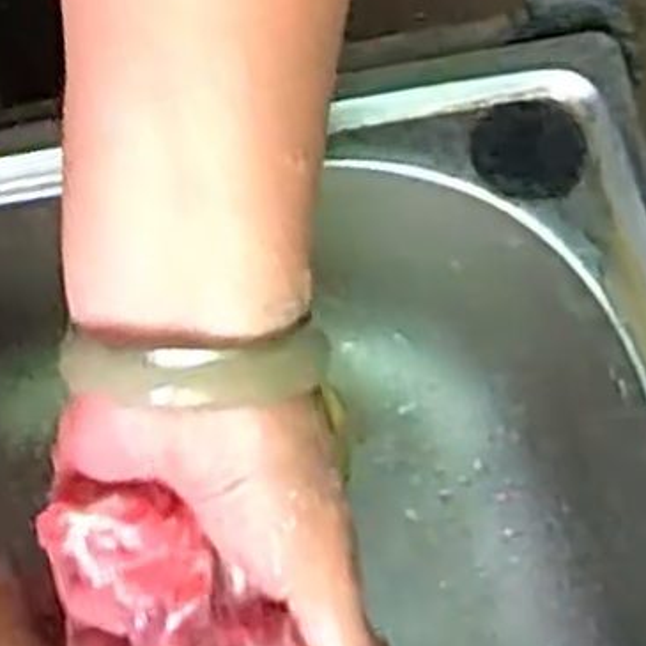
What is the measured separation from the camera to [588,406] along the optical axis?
463 millimetres

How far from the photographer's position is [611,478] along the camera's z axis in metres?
0.46

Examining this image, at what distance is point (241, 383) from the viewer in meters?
0.33

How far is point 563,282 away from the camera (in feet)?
1.46

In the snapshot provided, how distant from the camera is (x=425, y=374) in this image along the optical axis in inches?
21.70

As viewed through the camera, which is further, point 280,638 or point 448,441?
point 448,441

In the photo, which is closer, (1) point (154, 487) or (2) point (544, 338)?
(1) point (154, 487)

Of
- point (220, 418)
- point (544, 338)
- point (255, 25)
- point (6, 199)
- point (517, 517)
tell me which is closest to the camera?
point (255, 25)

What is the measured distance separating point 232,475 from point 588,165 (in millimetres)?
192

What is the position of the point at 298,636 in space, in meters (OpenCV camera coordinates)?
(-0.007, 0.084, 0.349)

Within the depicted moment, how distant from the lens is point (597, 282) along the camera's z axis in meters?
0.43

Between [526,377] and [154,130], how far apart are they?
23.9 cm

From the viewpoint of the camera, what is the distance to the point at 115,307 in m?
0.32

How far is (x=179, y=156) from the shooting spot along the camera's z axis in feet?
0.98

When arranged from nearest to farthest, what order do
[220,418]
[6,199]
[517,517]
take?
[220,418] → [6,199] → [517,517]

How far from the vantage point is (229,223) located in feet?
0.99

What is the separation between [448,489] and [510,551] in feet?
0.12

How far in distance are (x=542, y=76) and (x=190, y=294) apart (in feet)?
0.65

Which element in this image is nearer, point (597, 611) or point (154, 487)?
point (154, 487)

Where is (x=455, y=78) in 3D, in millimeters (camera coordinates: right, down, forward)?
(47, -87, 461)

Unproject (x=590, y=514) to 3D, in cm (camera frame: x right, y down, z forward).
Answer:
(9.8, 7.0, 48.5)

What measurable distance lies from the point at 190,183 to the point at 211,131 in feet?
0.04
